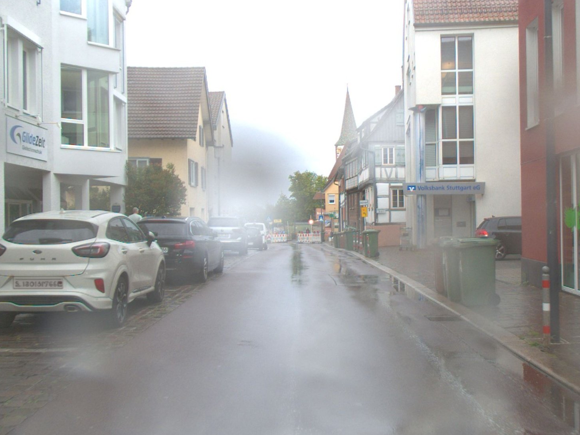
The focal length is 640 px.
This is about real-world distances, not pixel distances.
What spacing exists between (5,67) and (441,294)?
1344 cm

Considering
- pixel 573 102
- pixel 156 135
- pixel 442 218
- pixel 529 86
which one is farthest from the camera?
pixel 156 135

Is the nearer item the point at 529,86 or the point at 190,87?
the point at 529,86

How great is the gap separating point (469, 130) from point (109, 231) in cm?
2185

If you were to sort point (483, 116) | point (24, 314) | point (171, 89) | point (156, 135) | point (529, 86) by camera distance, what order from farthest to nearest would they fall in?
point (171, 89) > point (156, 135) > point (483, 116) > point (529, 86) > point (24, 314)

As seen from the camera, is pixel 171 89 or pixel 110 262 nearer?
pixel 110 262

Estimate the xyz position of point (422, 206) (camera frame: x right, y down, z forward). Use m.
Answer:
(5.66, -0.43, 27.18)

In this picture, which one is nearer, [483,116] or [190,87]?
[483,116]

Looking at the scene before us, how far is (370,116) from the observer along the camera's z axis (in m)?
49.6

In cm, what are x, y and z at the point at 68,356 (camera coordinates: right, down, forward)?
(-275, 164, 809)

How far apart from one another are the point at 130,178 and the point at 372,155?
17.7 metres

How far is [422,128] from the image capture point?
27.1m

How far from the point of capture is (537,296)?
36.4 ft

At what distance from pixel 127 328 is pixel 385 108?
43332 mm

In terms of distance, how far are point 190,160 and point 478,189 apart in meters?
19.5

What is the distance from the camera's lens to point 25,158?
19.4 m

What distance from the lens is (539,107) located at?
13067mm

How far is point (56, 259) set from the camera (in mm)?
8226

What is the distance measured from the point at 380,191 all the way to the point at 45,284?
35.4 m

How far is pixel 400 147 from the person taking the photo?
42183 mm

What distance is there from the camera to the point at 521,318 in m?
9.01

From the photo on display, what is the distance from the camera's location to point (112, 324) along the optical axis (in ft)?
27.0

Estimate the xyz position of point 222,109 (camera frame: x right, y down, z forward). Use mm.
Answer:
(-5769, -8820, 55129)
